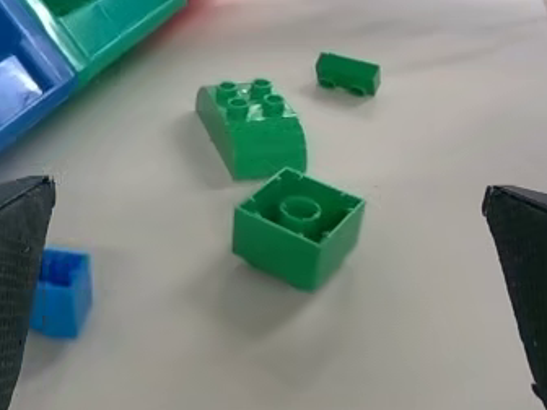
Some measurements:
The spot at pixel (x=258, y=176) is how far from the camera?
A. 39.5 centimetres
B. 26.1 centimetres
B

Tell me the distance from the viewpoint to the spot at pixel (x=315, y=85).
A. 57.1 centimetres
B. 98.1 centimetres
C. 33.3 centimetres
C

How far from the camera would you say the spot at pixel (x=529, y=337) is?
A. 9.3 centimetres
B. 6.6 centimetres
A

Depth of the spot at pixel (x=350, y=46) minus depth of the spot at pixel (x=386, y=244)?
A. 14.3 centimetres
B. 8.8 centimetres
A

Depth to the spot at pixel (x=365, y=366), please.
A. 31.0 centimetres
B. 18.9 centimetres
B

